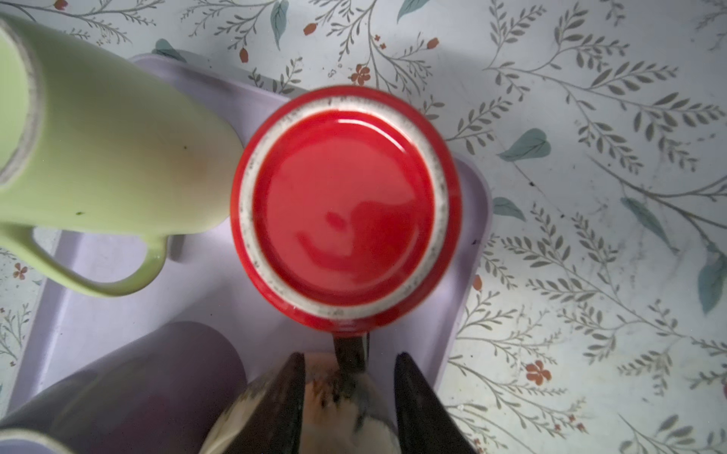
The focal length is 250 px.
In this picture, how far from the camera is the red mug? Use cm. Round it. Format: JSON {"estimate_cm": 9}
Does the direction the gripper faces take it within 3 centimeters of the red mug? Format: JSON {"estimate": false}
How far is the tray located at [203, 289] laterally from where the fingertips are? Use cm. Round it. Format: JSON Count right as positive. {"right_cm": -10}
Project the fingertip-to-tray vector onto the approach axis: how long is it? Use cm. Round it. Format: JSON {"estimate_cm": 8}
